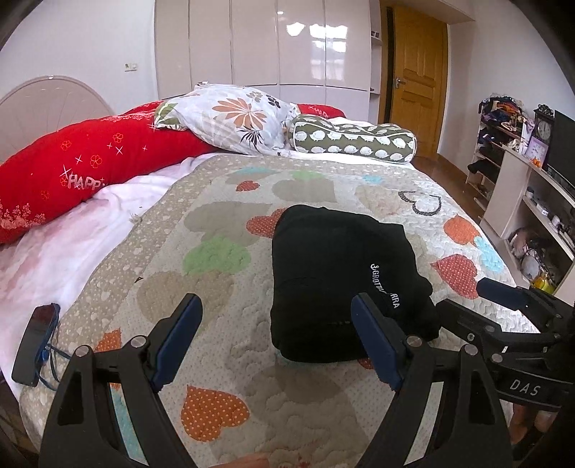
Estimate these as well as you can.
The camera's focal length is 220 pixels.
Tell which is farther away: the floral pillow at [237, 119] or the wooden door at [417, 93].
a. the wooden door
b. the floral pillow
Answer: a.
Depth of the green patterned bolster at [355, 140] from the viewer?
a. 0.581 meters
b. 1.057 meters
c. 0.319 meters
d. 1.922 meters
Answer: a.
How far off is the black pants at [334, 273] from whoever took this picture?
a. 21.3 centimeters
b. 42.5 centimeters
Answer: a.
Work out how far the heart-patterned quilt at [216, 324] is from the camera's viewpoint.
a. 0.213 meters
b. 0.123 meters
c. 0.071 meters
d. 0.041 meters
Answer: a.
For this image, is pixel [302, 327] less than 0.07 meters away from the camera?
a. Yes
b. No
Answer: b.
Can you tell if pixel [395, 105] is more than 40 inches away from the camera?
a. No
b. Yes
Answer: b.
